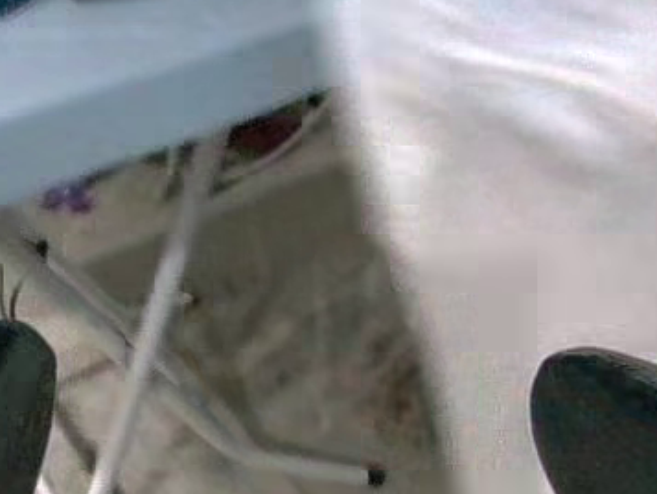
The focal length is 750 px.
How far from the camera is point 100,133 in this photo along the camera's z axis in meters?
0.343

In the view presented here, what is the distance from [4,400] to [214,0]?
375mm

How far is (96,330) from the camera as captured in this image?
0.681 metres

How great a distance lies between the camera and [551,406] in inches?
3.93

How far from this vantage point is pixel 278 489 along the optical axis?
101.4 centimetres

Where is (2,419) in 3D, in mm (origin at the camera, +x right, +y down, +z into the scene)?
(-36, 19, 79)

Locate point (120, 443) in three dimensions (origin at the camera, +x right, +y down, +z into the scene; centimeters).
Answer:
(-20.8, 19.6, 72.0)

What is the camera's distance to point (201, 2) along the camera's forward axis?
420 mm

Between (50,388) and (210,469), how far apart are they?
994mm

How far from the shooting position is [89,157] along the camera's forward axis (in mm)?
343

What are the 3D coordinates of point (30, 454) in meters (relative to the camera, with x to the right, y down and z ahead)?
(-0.038, 0.026, 0.090)

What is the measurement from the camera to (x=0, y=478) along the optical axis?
7.8 cm

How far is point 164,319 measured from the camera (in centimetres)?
68.8

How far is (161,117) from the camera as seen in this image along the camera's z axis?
1.176ft
